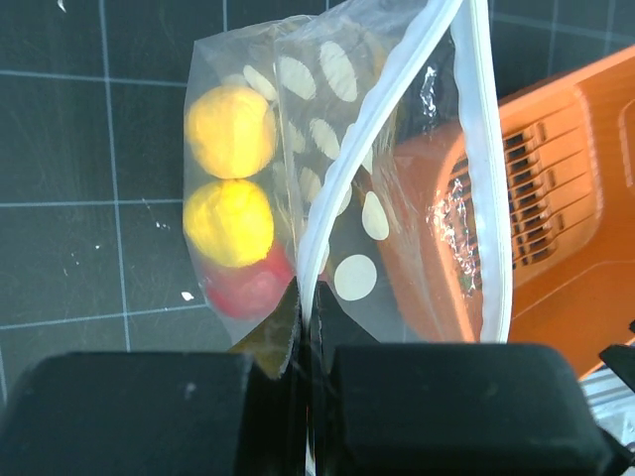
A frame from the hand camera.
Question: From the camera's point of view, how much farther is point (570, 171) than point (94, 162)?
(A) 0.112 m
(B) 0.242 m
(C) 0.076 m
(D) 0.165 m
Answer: D

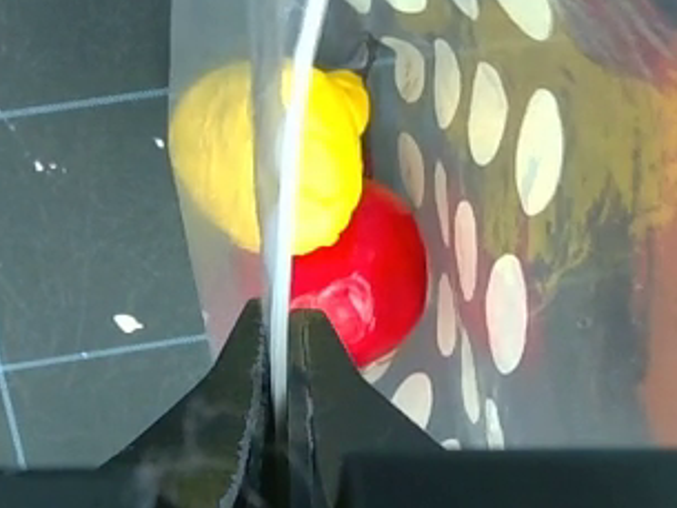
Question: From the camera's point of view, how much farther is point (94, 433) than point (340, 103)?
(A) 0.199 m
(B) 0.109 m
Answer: A

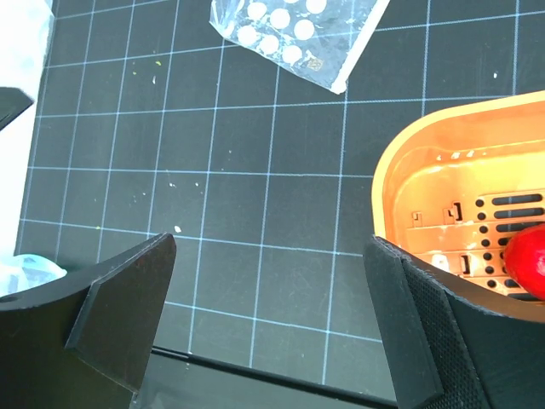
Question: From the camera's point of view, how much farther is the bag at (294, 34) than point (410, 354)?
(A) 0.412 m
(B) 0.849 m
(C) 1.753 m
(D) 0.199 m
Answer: A

